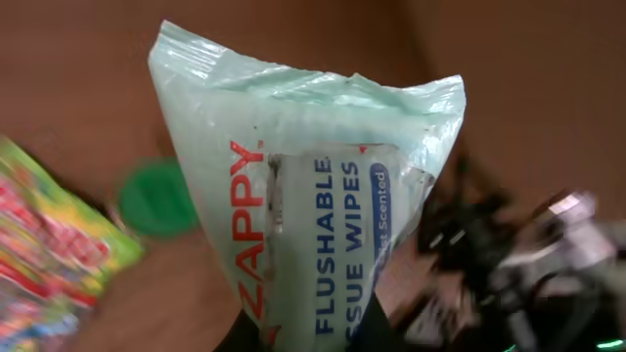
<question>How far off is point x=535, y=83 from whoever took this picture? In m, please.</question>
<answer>Approximately 0.625 m.</answer>
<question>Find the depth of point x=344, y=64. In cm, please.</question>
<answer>Approximately 64.8 cm.</answer>
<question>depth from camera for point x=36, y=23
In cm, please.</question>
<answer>Approximately 32.9 cm.</answer>
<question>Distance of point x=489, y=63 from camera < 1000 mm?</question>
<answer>Yes.</answer>
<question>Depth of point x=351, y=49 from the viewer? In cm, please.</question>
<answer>Approximately 68.0 cm.</answer>
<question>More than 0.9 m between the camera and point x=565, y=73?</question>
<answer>No.</answer>
